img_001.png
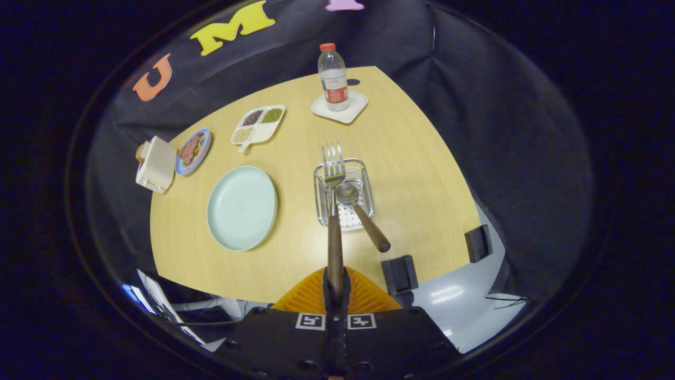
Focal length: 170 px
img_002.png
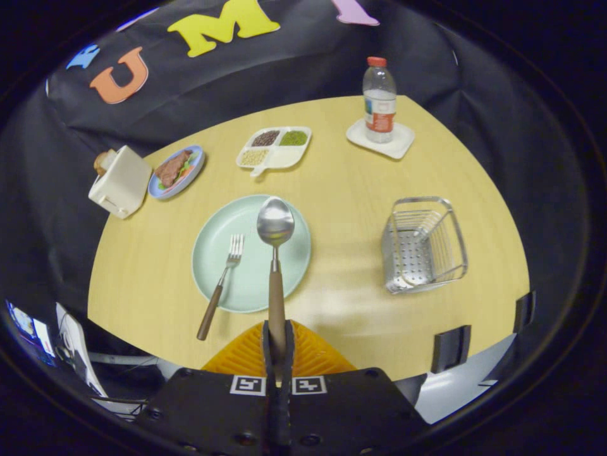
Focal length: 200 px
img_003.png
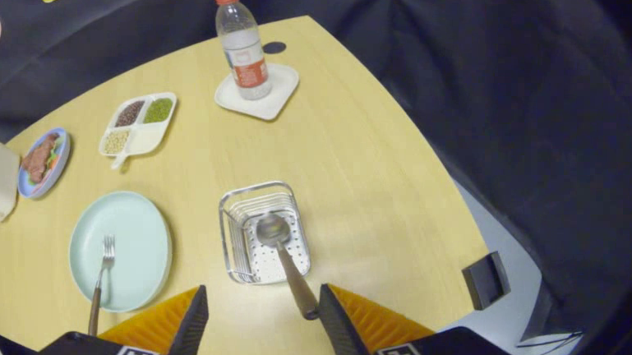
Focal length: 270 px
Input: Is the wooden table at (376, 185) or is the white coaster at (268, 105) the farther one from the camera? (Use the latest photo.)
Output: The white coaster
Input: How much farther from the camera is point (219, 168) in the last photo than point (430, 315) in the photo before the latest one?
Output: 6.4in
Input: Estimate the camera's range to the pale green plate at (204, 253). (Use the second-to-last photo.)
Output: 12.9in
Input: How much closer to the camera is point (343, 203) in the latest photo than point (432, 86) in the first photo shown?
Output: 11.0in
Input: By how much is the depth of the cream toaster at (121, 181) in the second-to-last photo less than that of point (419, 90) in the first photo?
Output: 13.4in
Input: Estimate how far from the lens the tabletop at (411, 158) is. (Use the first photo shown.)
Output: 13.3in
